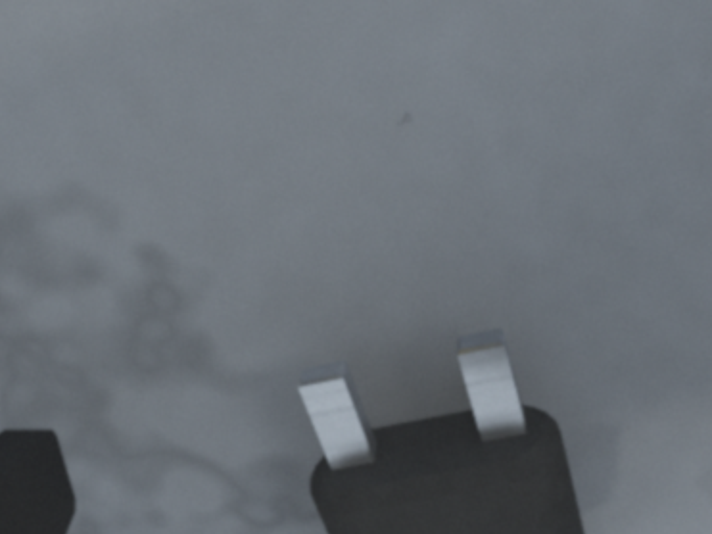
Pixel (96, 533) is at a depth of 14cm.
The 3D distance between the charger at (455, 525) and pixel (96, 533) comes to 7cm.
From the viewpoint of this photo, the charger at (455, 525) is 11cm away.
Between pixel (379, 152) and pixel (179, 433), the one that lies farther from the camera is pixel (179, 433).
